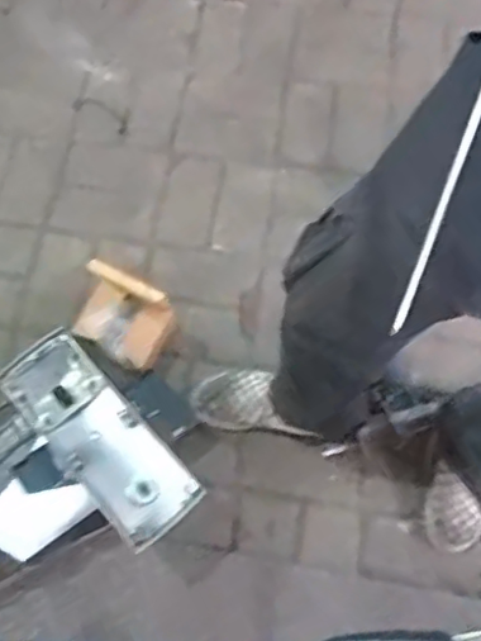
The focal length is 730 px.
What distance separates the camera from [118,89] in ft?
5.050

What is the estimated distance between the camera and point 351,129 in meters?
1.593

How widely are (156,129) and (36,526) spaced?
2.727 ft

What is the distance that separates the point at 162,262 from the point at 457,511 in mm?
667

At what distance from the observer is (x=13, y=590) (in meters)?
1.144

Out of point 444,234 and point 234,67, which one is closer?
point 444,234

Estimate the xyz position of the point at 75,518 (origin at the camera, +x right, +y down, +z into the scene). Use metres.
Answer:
(-0.251, 0.299, 1.105)

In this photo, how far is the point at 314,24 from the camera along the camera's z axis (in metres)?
1.649

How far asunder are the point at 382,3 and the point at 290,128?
39.5 centimetres

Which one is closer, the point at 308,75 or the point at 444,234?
the point at 444,234

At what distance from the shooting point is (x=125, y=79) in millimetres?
1550

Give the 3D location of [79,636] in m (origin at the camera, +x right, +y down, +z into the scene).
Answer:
(-0.254, 0.494, 1.152)

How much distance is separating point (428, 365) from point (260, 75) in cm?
72.2

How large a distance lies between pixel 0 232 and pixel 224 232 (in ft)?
1.450

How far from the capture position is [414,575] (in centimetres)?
126.3

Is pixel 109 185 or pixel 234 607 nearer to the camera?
pixel 234 607

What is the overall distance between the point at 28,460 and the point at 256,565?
1.355ft

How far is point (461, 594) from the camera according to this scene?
1.255 meters

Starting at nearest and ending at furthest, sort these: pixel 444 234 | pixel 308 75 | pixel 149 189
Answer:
pixel 444 234 < pixel 149 189 < pixel 308 75

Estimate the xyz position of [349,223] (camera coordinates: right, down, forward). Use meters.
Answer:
(0.103, -0.093, 0.707)

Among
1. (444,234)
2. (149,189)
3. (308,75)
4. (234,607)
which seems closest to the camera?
(444,234)

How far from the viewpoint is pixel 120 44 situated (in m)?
1.588

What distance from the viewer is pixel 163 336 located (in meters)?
1.297
